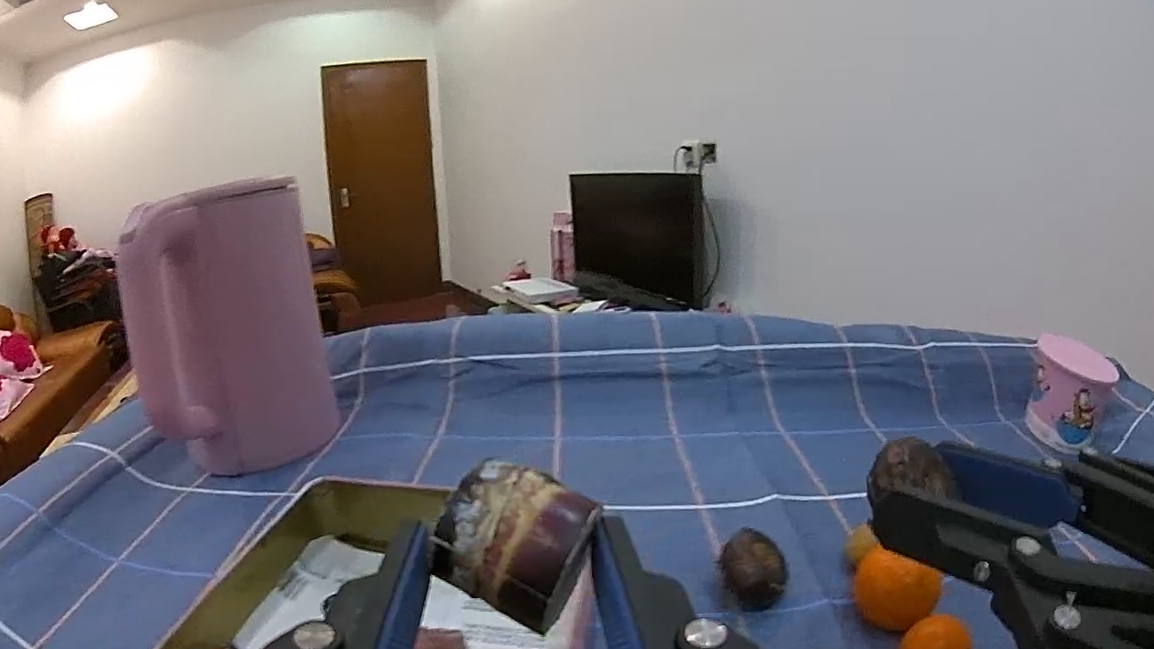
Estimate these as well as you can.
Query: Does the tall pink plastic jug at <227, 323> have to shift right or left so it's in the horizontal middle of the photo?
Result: Right
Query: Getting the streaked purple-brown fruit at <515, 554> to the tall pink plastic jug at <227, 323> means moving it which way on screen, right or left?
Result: Left
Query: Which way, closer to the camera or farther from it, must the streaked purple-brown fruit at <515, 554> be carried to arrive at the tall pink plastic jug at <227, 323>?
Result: Farther
